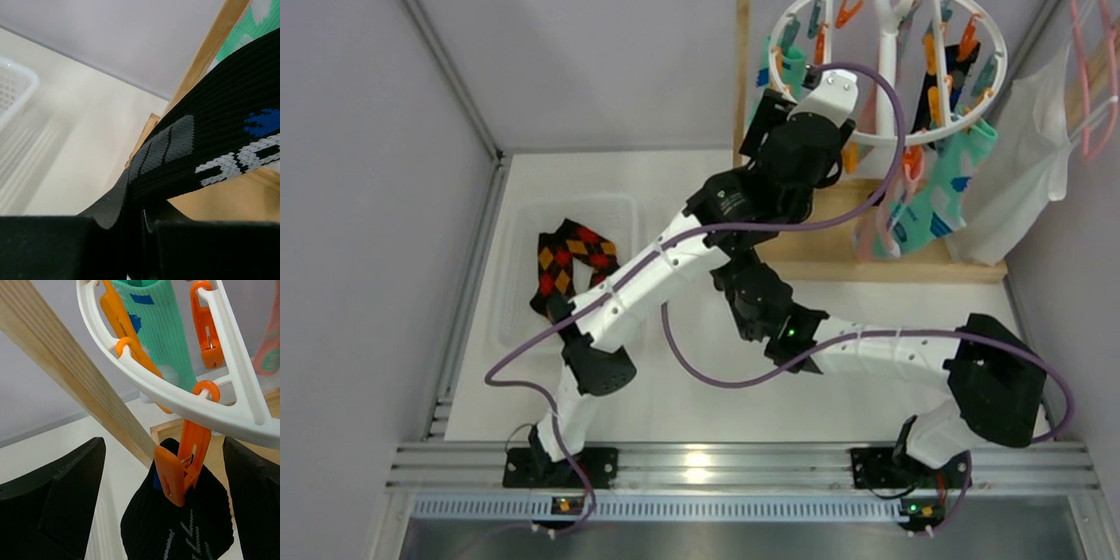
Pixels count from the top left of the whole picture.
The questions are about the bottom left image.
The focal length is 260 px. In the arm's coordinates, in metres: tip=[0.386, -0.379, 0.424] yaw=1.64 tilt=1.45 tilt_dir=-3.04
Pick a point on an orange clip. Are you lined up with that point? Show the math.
Orange clip: pixel (182, 462)
Going straight down, the gripper lands at: (219, 534)
Gap right in the image ~ 0.014 m (measured in the arm's xy plane; from this camera angle, the point appears left of the landing spot)
Gap up in the image ~ -0.017 m (measured in the arm's xy plane; from this camera angle, the point appears above the landing spot)
Image right, in the arm's axes = (cos(yaw), sin(yaw)) = (cos(1.64), sin(1.64)) = (-0.069, 0.998)
Image up, in the arm's axes = (-sin(yaw), cos(yaw)) = (-0.998, -0.069)
Move = gap right * image right + gap up * image up = 0.014 * (-0.069, 0.998) + (-0.017) * (-0.998, -0.069) = (0.016, 0.015) m
New position = tip + move = (0.386, -0.379) + (0.016, 0.015) = (0.402, -0.364) m
Length of the move = sqrt(0.016**2 + 0.015**2) = 0.022 m
Lined up (within 0.02 m)? 0.022 >= 0.02, so no
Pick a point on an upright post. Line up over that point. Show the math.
Upright post: pixel (59, 358)
Going straight down, the gripper lands at: (219, 534)
Gap right in the image ~ -0.071 m
Gap up in the image ~ 0.068 m
Image right, in the arm's axes = (cos(yaw), sin(yaw)) = (cos(1.64), sin(1.64)) = (-0.069, 0.998)
Image up, in the arm's axes = (-sin(yaw), cos(yaw)) = (-0.998, -0.069)
Move = gap right * image right + gap up * image up = -0.071 * (-0.069, 0.998) + 0.068 * (-0.998, -0.069) = (-0.063, -0.076) m
New position = tip + move = (0.386, -0.379) + (-0.063, -0.076) = (0.323, -0.455) m
Length of the move = sqrt((-0.063)**2 + (-0.076)**2) = 0.099 m
Lined up to begin with (within 0.02 m)? 0.099 >= 0.02, so no
